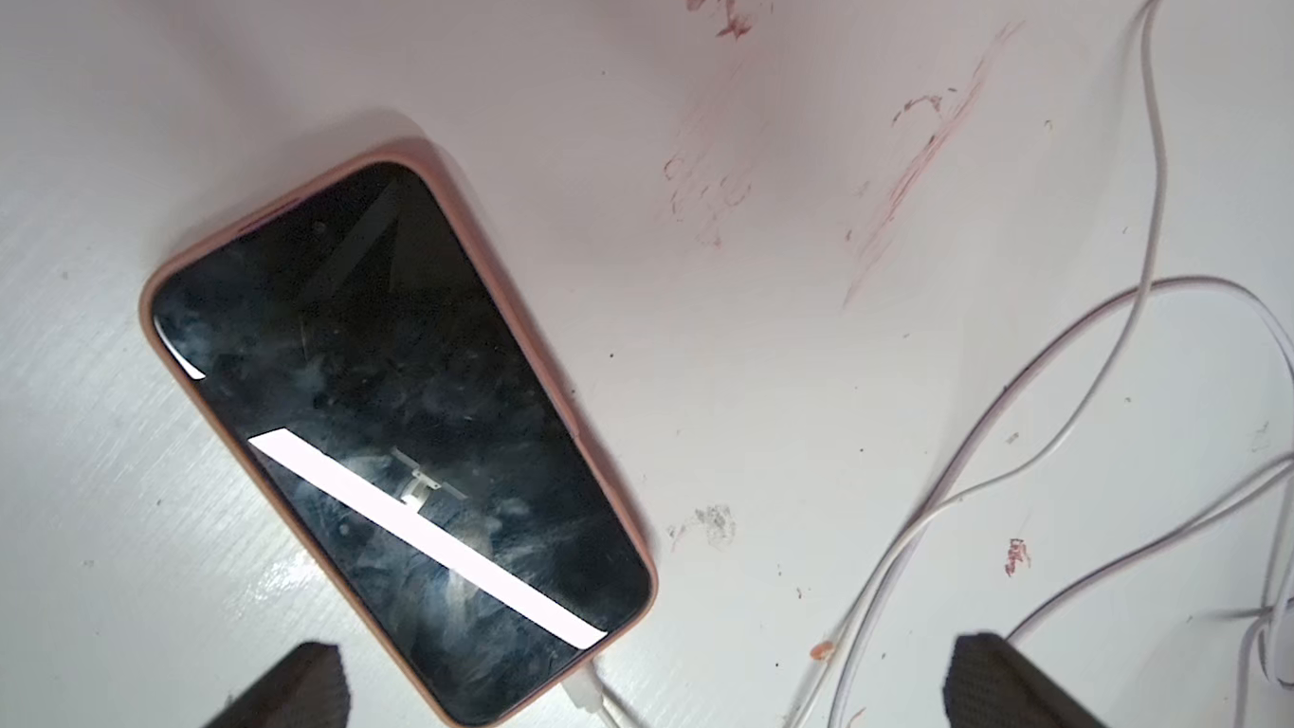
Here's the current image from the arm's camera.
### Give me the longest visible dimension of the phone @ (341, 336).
I'd put the phone @ (341, 336) at 0.149 m.

